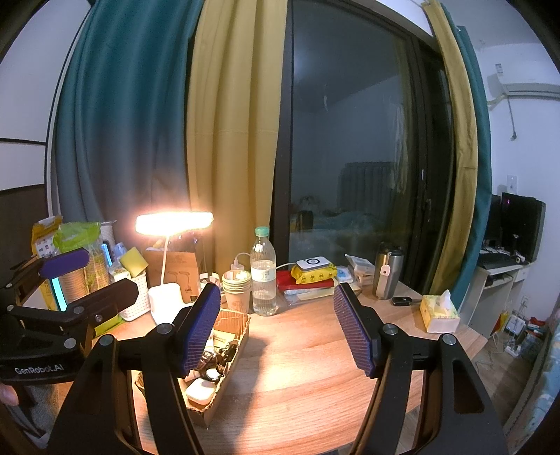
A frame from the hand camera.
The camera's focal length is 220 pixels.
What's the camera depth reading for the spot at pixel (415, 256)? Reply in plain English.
The depth of the spot at pixel (415, 256) is 1068 millimeters.
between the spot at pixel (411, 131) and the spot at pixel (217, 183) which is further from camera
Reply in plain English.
Of the two, the spot at pixel (411, 131) and the spot at pixel (217, 183), the farther is the spot at pixel (411, 131).
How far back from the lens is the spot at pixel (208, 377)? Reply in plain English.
The distance from the camera to the spot at pixel (208, 377) is 301 millimeters.
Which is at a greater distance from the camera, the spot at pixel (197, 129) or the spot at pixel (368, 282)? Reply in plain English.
Of the two, the spot at pixel (197, 129) and the spot at pixel (368, 282), the farther is the spot at pixel (368, 282).
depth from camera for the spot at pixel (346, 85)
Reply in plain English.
From where the picture was taken, the spot at pixel (346, 85) is about 780 millimeters away.
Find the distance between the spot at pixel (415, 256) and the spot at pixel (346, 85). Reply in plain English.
Straight-line distance, the spot at pixel (415, 256) to the spot at pixel (346, 85): 991 millimeters.
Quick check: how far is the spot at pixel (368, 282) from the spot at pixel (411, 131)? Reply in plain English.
Measured in 3D, the distance from the spot at pixel (368, 282) to the spot at pixel (411, 131) is 926 millimeters.
